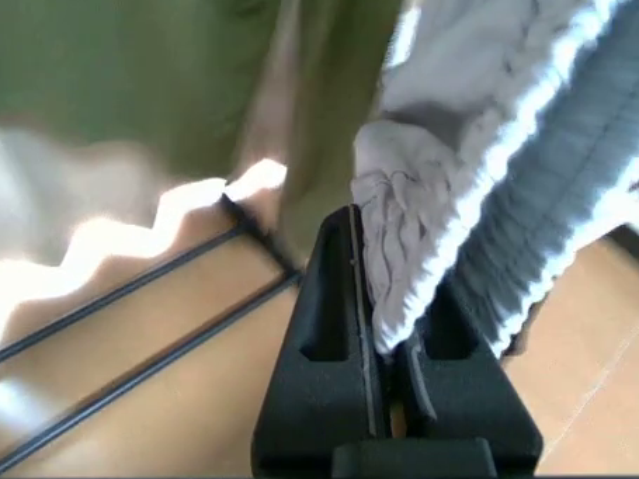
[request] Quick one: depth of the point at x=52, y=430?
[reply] ~69.7 cm.
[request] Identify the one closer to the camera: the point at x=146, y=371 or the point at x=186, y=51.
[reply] The point at x=186, y=51.
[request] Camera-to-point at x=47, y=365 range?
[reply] ~75.3 cm.
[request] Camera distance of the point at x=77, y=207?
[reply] ~77.9 cm.
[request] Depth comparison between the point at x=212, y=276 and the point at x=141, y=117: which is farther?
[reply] The point at x=212, y=276.
